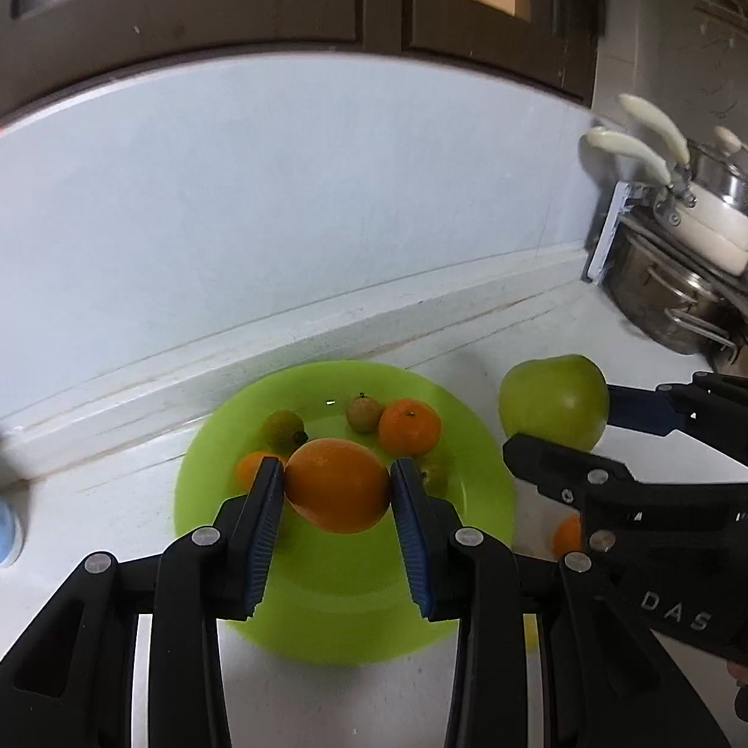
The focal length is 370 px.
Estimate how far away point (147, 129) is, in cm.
14.9
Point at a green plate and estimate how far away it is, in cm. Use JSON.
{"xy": [335, 602], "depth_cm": 18.2}
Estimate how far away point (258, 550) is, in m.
0.08
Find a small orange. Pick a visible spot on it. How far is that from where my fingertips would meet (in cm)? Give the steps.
Where the fingertips would meet: at (335, 470), depth ≈ 13.1 cm
Small orange: at (409, 427), depth ≈ 23.3 cm
Ahead = object depth - fingertip depth = 23.3 - 13.1 = 10.2 cm
Right of the fingertips ≈ 4.7 cm
Down from the fingertips ≈ 0.0 cm
Straight-line distance = √(ahead² + right² + down²) = √(10.2² + 4.7² + 0.0²) = 11.2 cm
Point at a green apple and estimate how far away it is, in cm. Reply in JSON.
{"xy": [557, 400], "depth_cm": 11.8}
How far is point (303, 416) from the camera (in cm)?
27.4
